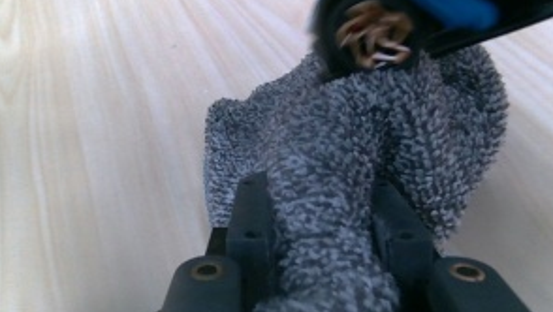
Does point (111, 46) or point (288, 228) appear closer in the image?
point (288, 228)

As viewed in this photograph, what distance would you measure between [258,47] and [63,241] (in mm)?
139

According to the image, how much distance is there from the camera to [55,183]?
20.1 centimetres

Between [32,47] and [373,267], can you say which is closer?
[373,267]

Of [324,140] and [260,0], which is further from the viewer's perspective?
[260,0]

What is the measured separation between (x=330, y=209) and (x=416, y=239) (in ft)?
0.055

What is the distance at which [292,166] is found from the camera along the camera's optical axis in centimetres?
8.6

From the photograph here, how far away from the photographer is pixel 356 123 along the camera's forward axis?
88 mm

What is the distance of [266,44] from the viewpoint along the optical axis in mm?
230

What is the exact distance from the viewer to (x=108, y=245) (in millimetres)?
172

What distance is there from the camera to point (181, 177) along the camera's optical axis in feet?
0.610

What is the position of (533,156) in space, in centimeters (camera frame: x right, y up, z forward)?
(9.9, 0.0, 15.7)

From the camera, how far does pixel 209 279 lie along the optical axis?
0.219 ft

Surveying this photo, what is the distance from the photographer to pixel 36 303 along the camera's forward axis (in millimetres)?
163

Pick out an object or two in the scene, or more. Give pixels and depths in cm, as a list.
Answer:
- grey cloth (358,145): 8.7 cm

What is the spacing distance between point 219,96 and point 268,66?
3.0cm

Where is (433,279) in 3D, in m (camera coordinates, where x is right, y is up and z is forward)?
(0.027, -0.021, 0.068)

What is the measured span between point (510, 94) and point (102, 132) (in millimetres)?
196
